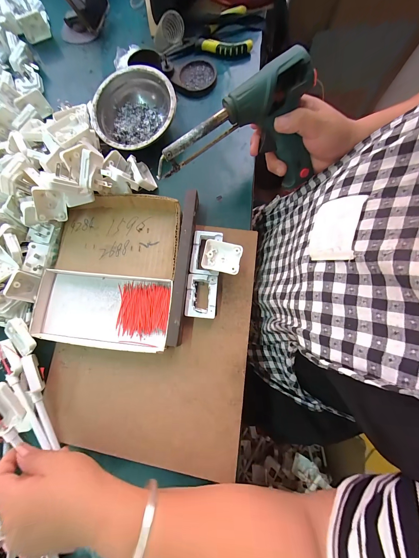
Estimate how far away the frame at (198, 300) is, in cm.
29.9
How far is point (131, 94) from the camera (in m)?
0.314
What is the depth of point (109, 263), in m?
0.296
